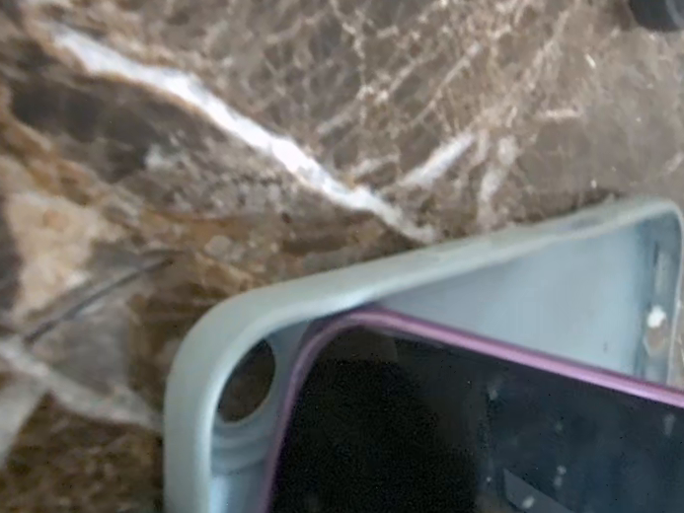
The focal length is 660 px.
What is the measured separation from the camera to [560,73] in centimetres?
14.8

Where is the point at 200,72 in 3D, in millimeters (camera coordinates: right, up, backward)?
(-20, 25, -91)

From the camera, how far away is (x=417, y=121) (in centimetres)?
12.1

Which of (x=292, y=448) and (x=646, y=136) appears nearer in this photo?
(x=292, y=448)

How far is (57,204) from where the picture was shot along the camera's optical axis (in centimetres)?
8.2

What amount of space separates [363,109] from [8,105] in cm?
5.7

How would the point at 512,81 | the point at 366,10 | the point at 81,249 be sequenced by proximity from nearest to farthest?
the point at 81,249 < the point at 366,10 < the point at 512,81

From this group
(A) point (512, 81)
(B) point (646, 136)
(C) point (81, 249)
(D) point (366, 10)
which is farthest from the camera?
(B) point (646, 136)

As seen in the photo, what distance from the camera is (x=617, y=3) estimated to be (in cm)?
15.8

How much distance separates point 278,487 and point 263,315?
0.027m

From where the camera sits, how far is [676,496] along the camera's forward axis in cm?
10.8

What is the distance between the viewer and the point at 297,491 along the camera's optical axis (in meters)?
0.109

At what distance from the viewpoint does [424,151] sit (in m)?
0.124

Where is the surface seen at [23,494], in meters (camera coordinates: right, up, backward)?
(-0.042, -0.028, -0.089)

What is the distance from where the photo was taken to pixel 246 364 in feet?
0.339

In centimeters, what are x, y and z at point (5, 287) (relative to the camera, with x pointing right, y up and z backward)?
(-4.1, -0.3, -8.1)

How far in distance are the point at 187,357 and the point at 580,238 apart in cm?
10.1

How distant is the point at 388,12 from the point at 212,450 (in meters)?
0.072

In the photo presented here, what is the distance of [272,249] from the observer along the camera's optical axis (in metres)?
0.106

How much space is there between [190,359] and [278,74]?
0.042m

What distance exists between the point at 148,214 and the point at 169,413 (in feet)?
0.090

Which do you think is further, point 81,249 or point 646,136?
point 646,136

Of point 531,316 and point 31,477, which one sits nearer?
point 31,477
